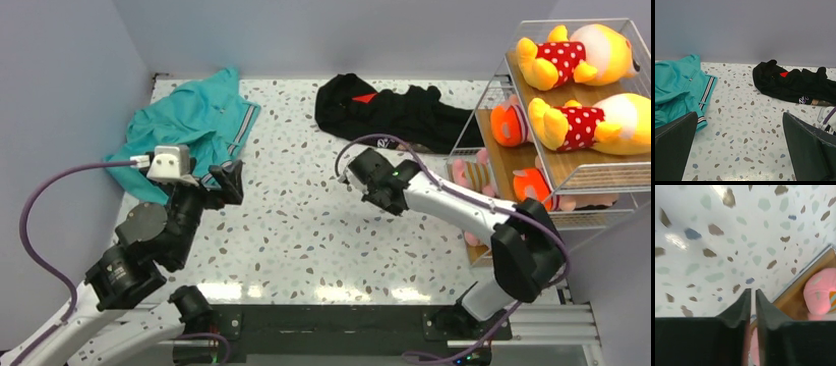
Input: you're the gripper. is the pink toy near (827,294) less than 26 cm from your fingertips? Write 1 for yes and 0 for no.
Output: 1
